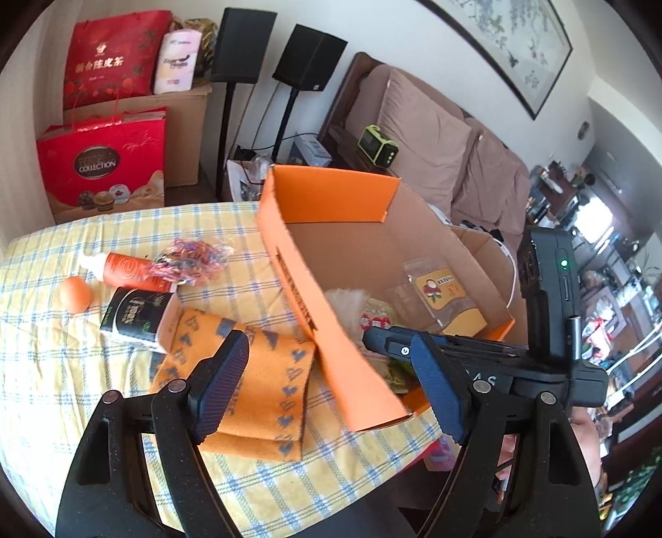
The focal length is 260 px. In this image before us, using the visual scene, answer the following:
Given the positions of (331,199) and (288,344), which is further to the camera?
(331,199)

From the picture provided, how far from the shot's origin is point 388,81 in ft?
2.449

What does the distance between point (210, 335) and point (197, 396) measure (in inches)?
5.96

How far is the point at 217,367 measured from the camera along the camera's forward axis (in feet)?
0.266

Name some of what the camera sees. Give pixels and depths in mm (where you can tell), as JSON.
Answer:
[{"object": "orange patterned cloth", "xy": [264, 392], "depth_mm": 194}, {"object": "yellow checked desk", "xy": [61, 364]}]

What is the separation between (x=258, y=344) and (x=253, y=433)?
7.9 centimetres

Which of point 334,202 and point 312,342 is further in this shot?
point 334,202

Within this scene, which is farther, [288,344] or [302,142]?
[302,142]

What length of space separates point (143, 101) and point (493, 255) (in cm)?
89.4

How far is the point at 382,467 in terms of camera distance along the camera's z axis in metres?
0.190

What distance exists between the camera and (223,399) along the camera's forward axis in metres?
0.080

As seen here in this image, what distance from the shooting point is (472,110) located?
1150 millimetres

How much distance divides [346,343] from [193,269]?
0.165m

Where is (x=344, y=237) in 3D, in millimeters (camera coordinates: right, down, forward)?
(25, -46, 401)

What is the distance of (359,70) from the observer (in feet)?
2.655

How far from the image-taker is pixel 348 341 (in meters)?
0.176

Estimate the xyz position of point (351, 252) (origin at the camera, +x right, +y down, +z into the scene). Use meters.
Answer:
(0.034, -0.023, 0.383)

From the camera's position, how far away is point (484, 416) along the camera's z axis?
0.056 metres
